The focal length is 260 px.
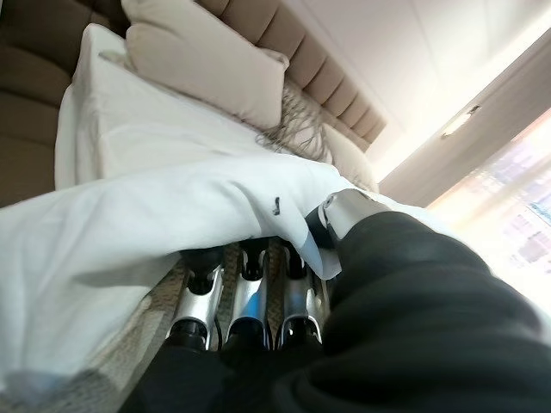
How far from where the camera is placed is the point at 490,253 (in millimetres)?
2383

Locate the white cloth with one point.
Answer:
[156, 207]

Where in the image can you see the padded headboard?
[318, 77]

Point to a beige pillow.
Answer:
(199, 60)
